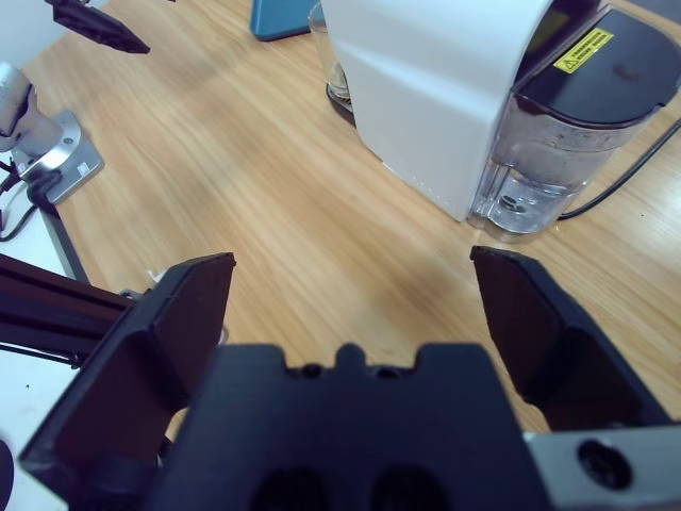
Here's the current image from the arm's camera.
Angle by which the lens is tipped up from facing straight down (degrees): 26
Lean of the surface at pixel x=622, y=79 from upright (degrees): 89
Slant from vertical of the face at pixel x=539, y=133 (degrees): 2
